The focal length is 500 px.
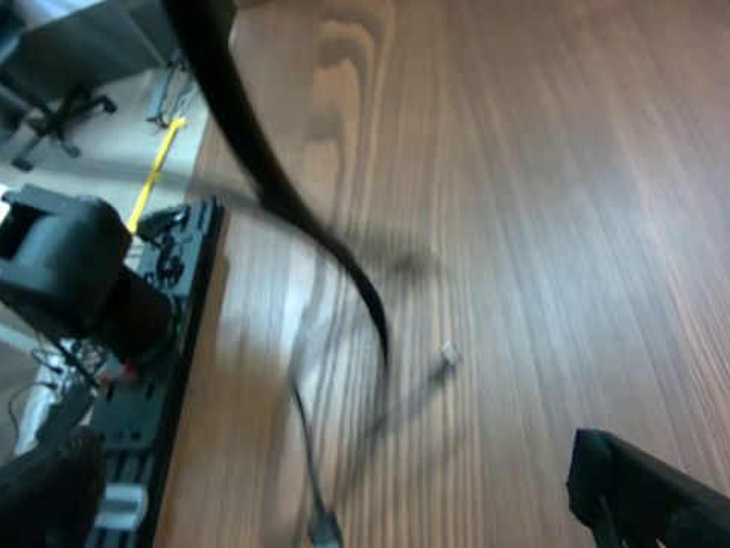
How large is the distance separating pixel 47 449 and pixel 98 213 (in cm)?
27.9

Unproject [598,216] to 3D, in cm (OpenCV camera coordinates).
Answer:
(16.8, -4.1, 36.2)

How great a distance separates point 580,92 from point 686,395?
267 mm

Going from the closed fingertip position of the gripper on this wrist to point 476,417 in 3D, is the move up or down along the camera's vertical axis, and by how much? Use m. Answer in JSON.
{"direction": "down", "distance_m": 0.057}

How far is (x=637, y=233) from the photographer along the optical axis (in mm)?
346

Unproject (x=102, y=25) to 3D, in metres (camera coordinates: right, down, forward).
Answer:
(-1.336, -1.266, 2.431)

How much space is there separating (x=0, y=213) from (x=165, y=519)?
234 mm

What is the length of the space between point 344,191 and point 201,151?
0.22 meters

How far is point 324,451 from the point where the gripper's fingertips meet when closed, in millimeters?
256

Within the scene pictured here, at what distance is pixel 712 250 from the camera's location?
32.5 cm

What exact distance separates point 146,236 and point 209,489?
26.2 cm

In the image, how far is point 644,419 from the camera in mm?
287

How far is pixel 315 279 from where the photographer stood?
1.361 ft

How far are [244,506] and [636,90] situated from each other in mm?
442

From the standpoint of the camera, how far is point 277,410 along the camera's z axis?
362 millimetres

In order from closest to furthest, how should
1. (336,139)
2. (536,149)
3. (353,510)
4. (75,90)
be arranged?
(353,510) → (536,149) → (336,139) → (75,90)

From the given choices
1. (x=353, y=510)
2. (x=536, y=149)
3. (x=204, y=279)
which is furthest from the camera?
(x=204, y=279)

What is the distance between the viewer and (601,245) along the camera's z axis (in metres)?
0.35

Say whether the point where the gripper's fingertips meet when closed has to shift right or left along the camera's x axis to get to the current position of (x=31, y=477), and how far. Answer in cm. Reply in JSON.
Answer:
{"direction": "left", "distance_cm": 4.6}

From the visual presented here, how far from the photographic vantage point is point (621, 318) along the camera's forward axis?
32.0 centimetres

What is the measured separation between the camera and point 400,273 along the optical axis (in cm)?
39.0

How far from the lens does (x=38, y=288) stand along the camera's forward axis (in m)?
0.28

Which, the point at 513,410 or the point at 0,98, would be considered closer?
the point at 513,410

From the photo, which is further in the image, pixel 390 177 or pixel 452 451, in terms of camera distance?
pixel 390 177

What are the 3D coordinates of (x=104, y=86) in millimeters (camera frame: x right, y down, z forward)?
(-1498, -1078, 2749)

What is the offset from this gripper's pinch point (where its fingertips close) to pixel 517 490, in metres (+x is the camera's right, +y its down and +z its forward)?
(0.092, 0.090, 0.192)

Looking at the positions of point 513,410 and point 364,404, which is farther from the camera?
point 364,404
